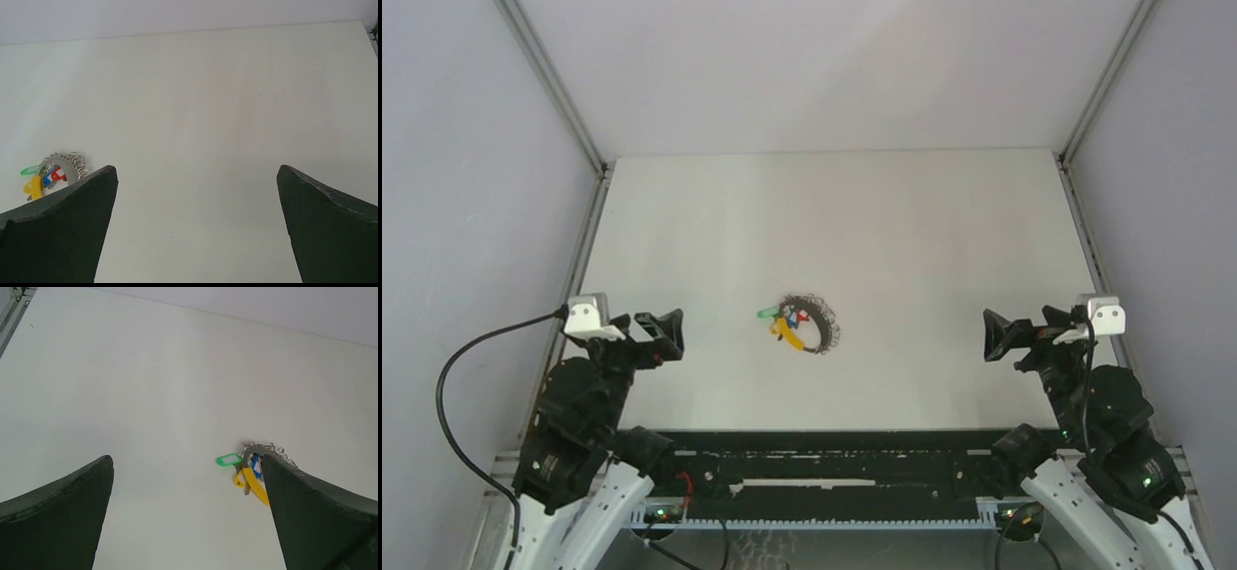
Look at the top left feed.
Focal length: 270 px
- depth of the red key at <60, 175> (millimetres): 509
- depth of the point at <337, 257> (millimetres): 85
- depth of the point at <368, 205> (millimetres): 89
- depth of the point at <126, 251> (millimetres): 406
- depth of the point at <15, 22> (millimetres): 809
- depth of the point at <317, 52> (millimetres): 591
